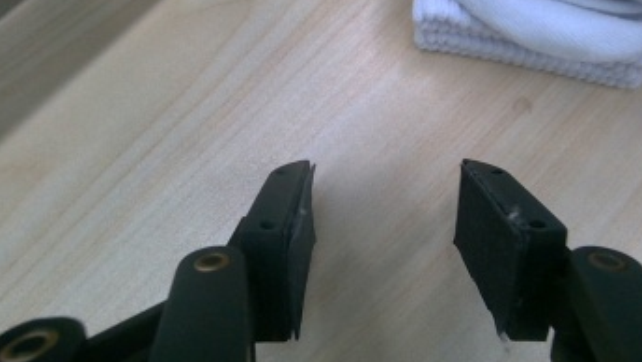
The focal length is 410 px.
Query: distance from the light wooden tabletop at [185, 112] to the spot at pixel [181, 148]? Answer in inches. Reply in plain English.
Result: The real-world distance between the light wooden tabletop at [185, 112] and the spot at pixel [181, 148] is approximately 0.4 inches.
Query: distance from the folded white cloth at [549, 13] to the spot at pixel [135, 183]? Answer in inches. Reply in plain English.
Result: The real-world distance between the folded white cloth at [549, 13] and the spot at pixel [135, 183] is approximately 4.9 inches.
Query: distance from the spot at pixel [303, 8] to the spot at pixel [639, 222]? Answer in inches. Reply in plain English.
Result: The real-world distance between the spot at pixel [303, 8] and the spot at pixel [639, 222] is approximately 4.9 inches.
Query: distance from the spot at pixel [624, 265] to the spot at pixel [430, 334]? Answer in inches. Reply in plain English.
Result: The real-world distance between the spot at pixel [624, 265] and the spot at pixel [430, 334] is approximately 2.5 inches.
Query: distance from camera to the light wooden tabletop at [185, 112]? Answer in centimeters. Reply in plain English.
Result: The z-distance from the camera to the light wooden tabletop at [185, 112] is 12.5 centimeters.
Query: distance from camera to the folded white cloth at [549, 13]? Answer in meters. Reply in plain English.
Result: The distance between the lens and the folded white cloth at [549, 13] is 0.100 meters.
